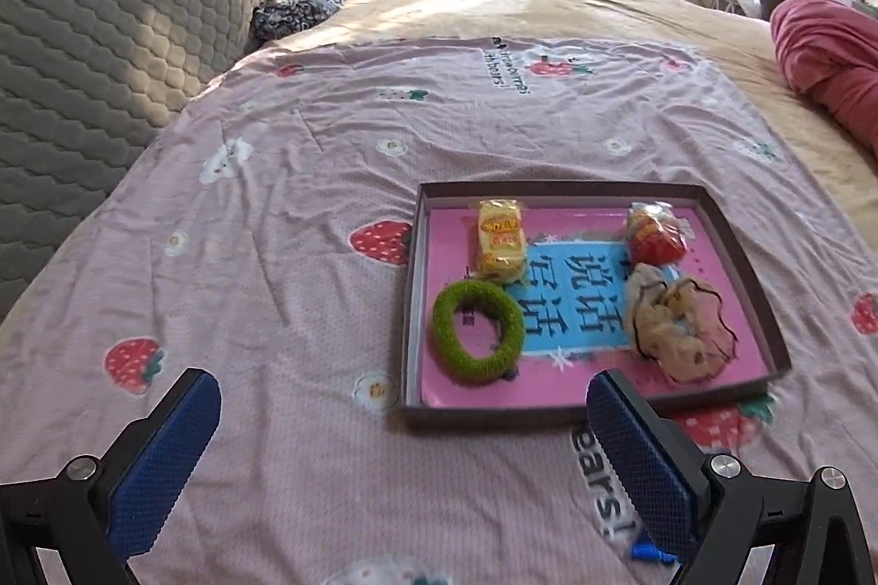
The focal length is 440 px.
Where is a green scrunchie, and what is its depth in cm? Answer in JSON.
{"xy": [459, 295], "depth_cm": 33.1}
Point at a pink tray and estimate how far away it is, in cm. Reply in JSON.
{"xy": [566, 211], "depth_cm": 41.7}
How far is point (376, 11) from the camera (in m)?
1.094
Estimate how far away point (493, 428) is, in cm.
27.8
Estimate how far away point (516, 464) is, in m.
0.257
